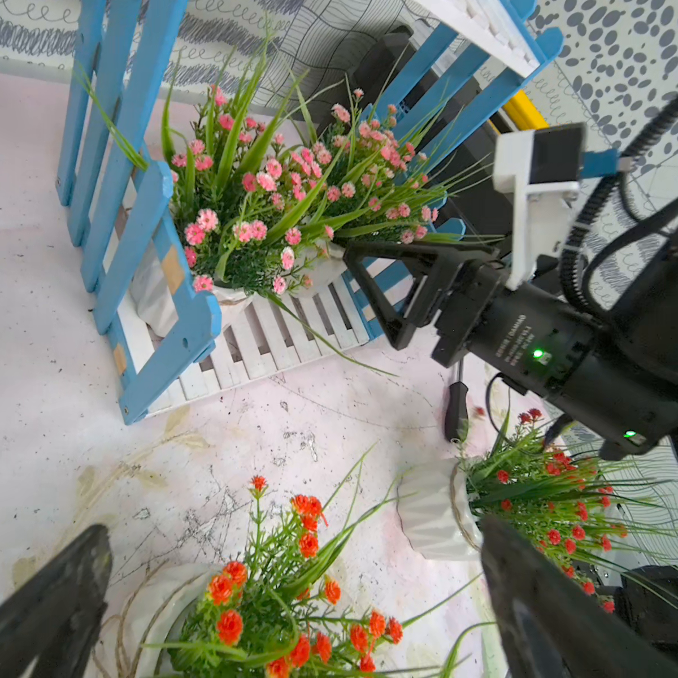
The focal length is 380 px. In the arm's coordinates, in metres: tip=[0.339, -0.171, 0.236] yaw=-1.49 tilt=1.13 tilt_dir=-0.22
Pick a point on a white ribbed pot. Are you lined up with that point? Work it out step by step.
White ribbed pot: at (442, 533)
Going straight down, the gripper lands at: (123, 574)
Error right in the picture ~ 0.270 m
Error up in the picture ~ 0.034 m
Picture right, in the arm's axes = (cos(yaw), sin(yaw)) = (cos(-1.49), sin(-1.49)) = (0.081, -0.997)
Picture up, in the arm's axes = (-sin(yaw), cos(yaw)) = (0.997, 0.081)
Move = error right * picture right + error up * picture up = 0.270 * (0.081, -0.997) + 0.034 * (0.997, 0.081) = (0.056, -0.266) m
Goal = tip + move = (0.339, -0.171) + (0.056, -0.266) = (0.395, -0.437) m
Distance to move = sqrt(0.056**2 + (-0.266)**2) = 0.272 m
Lined up (within 0.02 m)? 0.272 >= 0.02, so no
